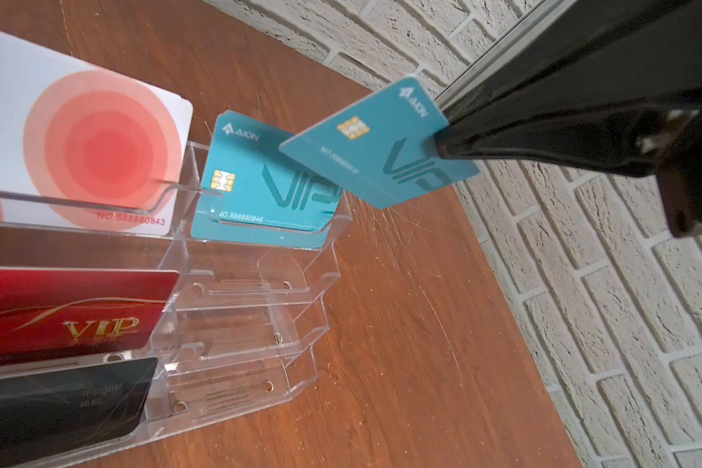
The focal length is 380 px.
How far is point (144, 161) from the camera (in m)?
0.15
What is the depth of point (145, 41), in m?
0.31
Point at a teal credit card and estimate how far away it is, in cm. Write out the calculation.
Pixel: (263, 203)
Edges: (258, 243), (284, 131)
Size in pixels = sqrt((284 - 258)^2 + (243 - 131)^2) = 115 px
Physical size: about 5.6 cm
Distance from the camera = focal length * physical size / size in pixels = 380 * 5.6 / 115 = 18.5 cm
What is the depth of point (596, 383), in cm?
60.0
